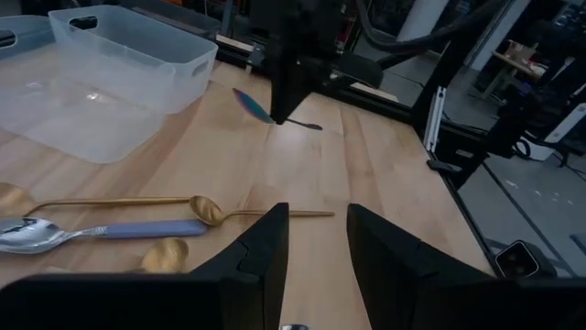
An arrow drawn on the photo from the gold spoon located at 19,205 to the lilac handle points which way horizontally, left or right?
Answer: Right
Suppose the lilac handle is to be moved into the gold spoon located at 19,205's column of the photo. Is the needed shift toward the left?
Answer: Yes
